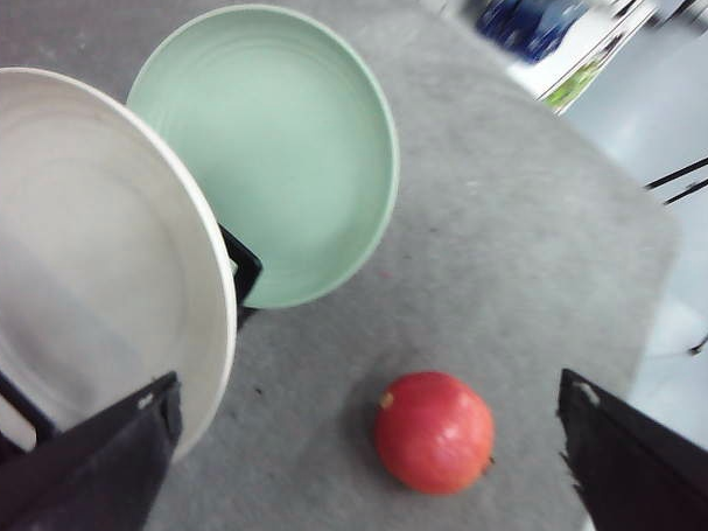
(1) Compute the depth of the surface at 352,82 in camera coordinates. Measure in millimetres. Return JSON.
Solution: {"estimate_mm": 355}
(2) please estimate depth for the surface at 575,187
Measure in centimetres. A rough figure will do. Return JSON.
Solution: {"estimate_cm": 71}
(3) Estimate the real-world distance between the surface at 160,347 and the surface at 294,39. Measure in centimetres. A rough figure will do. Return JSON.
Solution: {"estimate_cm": 22}
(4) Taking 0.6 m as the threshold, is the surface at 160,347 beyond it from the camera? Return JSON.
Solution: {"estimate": false}
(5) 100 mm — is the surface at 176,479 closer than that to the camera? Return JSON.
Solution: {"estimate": false}
